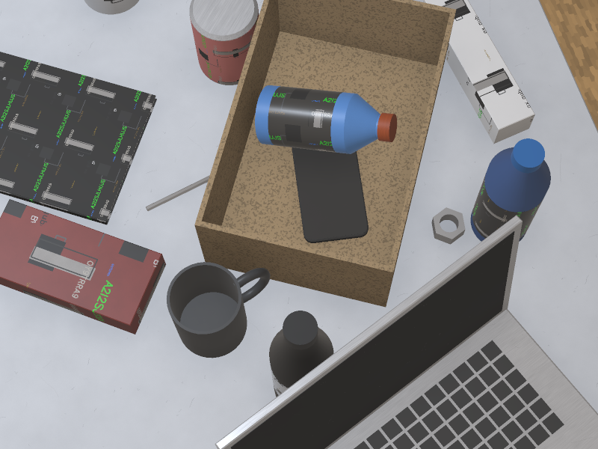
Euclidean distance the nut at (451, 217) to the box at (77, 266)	40 cm
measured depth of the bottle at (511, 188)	109 cm
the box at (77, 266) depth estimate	118 cm
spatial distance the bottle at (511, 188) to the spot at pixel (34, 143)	53 cm
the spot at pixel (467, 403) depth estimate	115 cm
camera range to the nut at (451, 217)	122 cm
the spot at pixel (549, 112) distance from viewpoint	128 cm
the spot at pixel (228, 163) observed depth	118 cm
